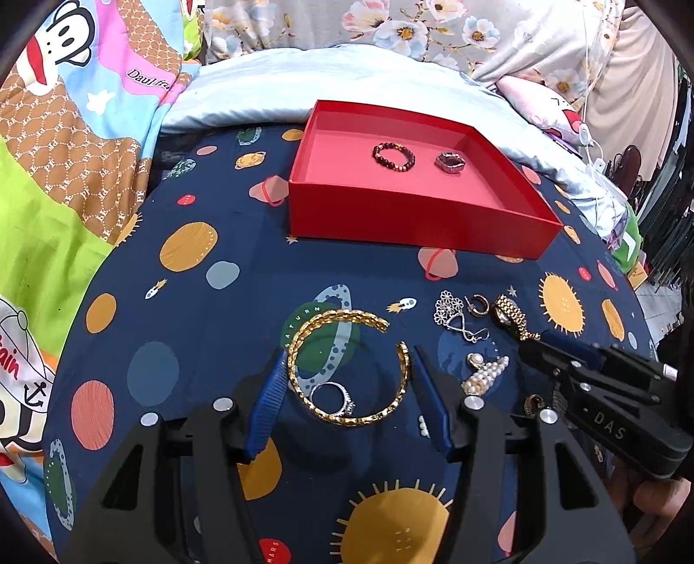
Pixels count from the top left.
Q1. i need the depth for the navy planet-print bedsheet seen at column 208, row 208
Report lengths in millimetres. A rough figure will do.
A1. 217

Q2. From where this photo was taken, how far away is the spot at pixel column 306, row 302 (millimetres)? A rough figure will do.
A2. 169

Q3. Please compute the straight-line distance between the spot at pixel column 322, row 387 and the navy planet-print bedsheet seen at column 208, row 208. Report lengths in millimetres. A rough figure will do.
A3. 188

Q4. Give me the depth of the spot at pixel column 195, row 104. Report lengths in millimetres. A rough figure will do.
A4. 315

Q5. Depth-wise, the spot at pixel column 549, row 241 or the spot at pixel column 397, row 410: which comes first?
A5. spot at pixel column 397, row 410

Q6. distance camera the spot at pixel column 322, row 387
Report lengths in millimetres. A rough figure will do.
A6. 137

